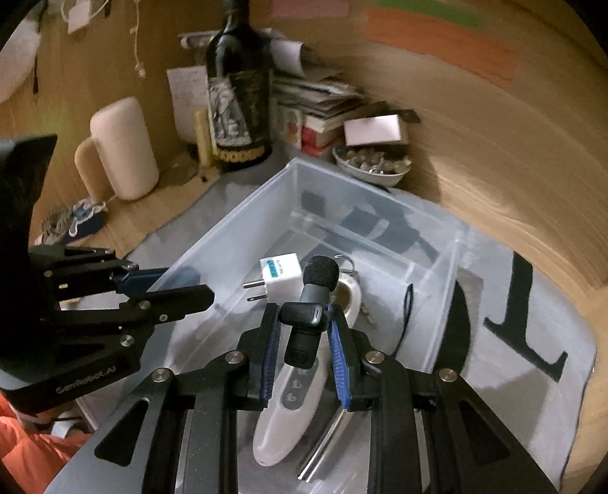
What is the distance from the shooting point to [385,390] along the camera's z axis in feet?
0.20

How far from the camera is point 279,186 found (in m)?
0.20

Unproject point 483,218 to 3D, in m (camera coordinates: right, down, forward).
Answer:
(0.276, -0.046, 0.296)

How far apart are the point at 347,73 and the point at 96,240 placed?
44.9 centimetres

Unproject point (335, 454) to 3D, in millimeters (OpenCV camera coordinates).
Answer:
(23, 147, 124)

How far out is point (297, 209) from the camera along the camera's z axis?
0.820 feet

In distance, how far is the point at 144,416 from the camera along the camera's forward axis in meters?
0.05

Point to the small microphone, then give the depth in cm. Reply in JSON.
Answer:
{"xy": [307, 311], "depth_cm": 11.0}

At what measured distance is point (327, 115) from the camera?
0.849 feet

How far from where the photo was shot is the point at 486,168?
0.25 meters

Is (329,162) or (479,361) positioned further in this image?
(329,162)

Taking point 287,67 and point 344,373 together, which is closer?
point 344,373

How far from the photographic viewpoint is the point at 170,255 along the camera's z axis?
0.23 metres

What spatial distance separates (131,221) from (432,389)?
0.37m

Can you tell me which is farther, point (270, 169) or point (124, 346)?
point (270, 169)

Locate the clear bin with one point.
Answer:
[445, 264]

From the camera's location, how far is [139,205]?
30.2cm

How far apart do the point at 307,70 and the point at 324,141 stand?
0.12 m

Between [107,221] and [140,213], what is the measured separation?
2.60 inches
